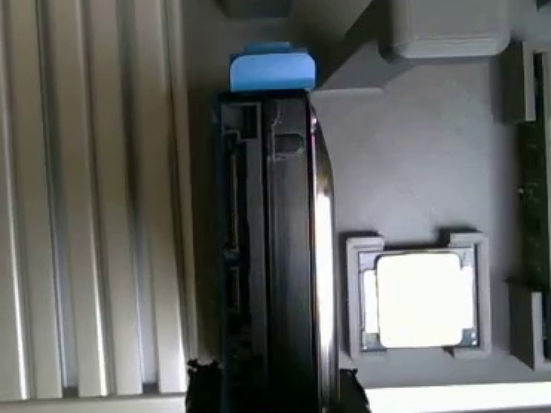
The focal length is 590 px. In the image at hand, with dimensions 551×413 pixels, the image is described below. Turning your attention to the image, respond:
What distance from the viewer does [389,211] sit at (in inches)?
11.05

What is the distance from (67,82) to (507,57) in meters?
0.206

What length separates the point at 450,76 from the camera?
0.912 feet

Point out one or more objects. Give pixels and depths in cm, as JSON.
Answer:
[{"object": "blue carrier", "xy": [272, 72], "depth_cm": 11.8}, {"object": "processor chip", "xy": [419, 299], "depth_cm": 27.2}]

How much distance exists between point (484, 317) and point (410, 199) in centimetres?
6.3

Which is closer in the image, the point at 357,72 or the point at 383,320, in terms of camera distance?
the point at 357,72

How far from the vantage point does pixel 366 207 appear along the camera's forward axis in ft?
0.918

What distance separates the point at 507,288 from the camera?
286mm

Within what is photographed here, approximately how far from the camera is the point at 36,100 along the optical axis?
0.889ft

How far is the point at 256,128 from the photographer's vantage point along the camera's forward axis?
11.6cm

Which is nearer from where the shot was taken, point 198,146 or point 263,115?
point 263,115

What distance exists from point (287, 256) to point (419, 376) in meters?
0.200

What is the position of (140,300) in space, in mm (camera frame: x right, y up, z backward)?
(-66, -46, -284)

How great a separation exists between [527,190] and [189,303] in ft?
0.548

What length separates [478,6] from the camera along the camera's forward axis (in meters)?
0.139

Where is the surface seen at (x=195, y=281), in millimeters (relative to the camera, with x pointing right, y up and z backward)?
(-39, -36, -284)

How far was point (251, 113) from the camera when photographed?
0.379ft

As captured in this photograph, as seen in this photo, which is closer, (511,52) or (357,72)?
(357,72)
